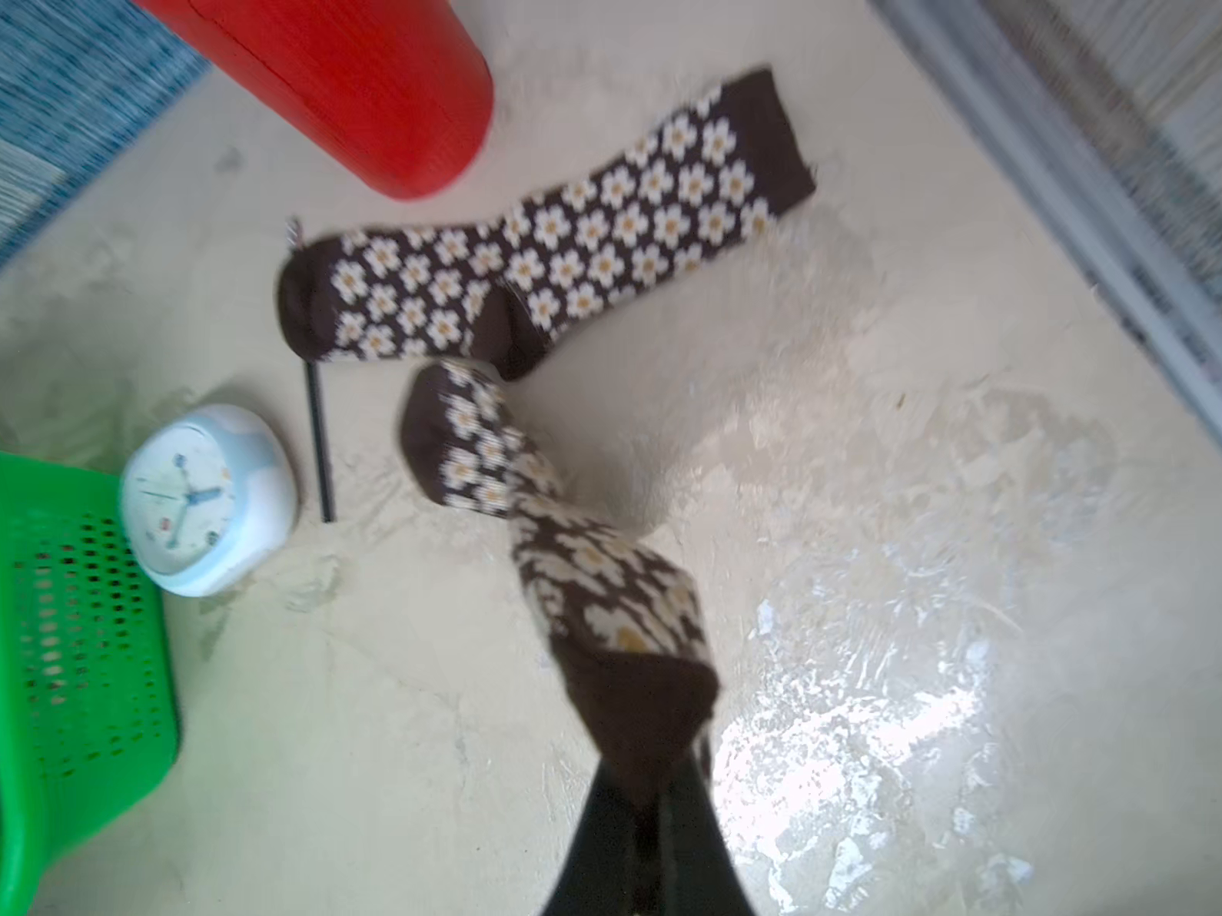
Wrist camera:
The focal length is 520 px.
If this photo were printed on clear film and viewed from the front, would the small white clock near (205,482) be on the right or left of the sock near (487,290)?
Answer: Left
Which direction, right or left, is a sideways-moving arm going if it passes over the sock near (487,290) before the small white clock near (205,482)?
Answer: Left
